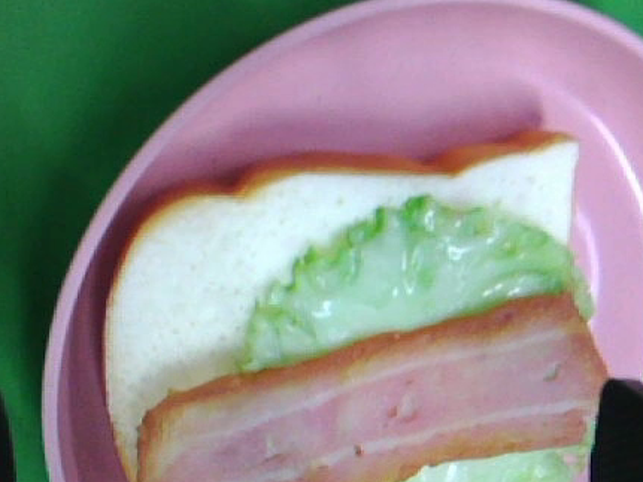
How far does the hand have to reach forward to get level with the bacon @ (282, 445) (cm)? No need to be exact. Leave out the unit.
6
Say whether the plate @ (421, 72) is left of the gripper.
No.
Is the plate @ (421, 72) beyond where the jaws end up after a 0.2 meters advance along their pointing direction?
No.
